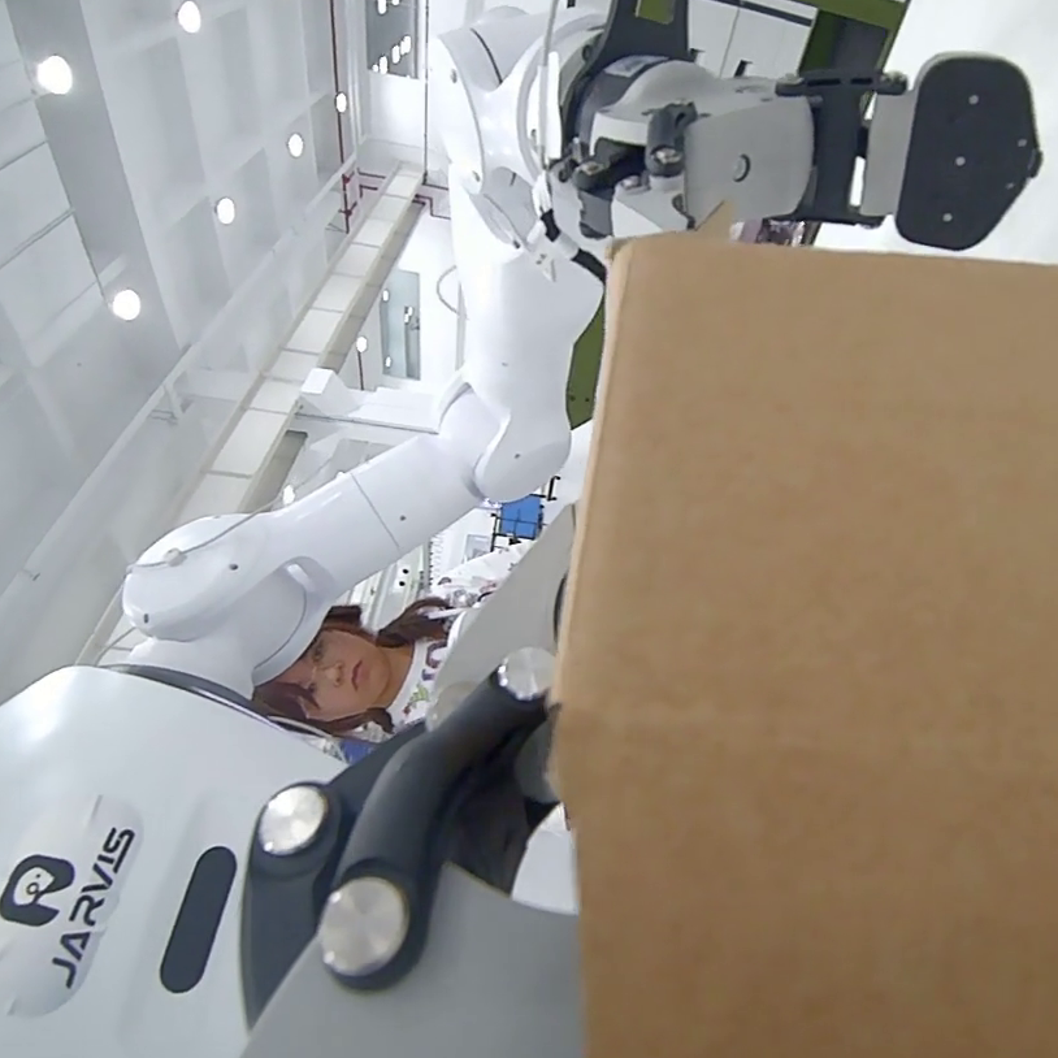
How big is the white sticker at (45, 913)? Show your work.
Physical size ≈ 10.0 cm
Edge pixels: (4, 1011), (94, 798)
Size in the image = √((94 - 4)² + (1011 - 798)²) = 231 px
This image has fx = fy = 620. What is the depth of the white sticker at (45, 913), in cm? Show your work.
Depth = focal length × physical size / size in the image = 620 × 10.0 / 231 = 26.8 cm
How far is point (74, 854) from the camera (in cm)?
29.2
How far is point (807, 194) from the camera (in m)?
0.222
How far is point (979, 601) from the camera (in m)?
0.064
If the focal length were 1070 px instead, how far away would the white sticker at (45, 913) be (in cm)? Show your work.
Depth = focal length × physical size / size in the image = 1070 × 10.0 / 231 = 46.3 cm
